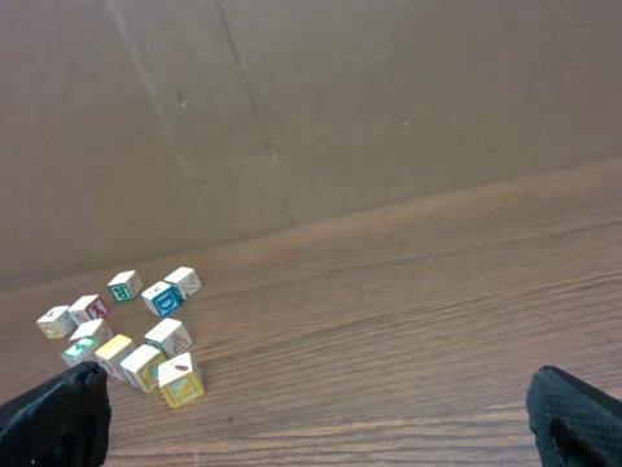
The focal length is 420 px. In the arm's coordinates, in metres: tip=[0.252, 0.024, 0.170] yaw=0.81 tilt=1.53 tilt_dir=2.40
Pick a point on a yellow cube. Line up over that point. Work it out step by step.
Yellow cube: at (180, 375)
Where the gripper would land: below the picture
Error right in the picture ≈ -0.181 m
Error up in the picture ≈ 0.199 m
Picture right, in the arm's axes = (cos(yaw), sin(yaw)) = (cos(0.81), sin(0.81)) = (0.689, 0.724)
Picture up, in the arm's axes = (-sin(yaw), cos(yaw)) = (-0.724, 0.689)
Move = error right * picture right + error up * picture up = -0.181 * (0.689, 0.724) + 0.199 * (-0.724, 0.689) = (-0.269, 0.006) m
New position = tip + move = (0.252, 0.024) + (-0.269, 0.006) = (-0.017, 0.030) m
Length of the move = sqrt((-0.269)^2 + 0.006^2) = 0.269 m
Lined up before the move (within 0.02 m)? 0.269 >= 0.02, so no
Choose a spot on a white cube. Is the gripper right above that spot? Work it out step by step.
White cube: at (169, 337)
Where the gripper would land: below the picture
Error right in the picture ≈ -0.219 m
Error up in the picture ≈ 0.264 m
Picture right, in the arm's axes = (cos(yaw), sin(yaw)) = (cos(0.81), sin(0.81)) = (0.689, 0.724)
Picture up, in the arm's axes = (-sin(yaw), cos(yaw)) = (-0.724, 0.689)
Move = error right * picture right + error up * picture up = -0.219 * (0.689, 0.724) + 0.264 * (-0.724, 0.689) = (-0.342, 0.023) m
New position = tip + move = (0.252, 0.024) + (-0.342, 0.023) = (-0.090, 0.047) m
Length of the move = sqrt((-0.342)^2 + 0.023^2) = 0.343 m
Lined up (within 0.02 m)? 0.343 >= 0.02, so no
